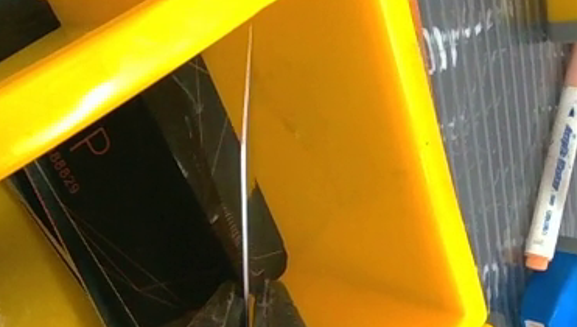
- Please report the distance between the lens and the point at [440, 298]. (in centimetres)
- Roughly 17.6 centimetres.
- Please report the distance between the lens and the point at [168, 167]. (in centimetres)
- Roughly 17.0 centimetres.
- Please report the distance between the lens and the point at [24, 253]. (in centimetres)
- Roughly 16.6 centimetres.
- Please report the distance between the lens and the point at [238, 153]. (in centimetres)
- Roughly 18.4 centimetres.
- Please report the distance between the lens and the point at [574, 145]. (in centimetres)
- Roughly 33.8 centimetres.
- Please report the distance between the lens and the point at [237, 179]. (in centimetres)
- Roughly 18.5 centimetres.
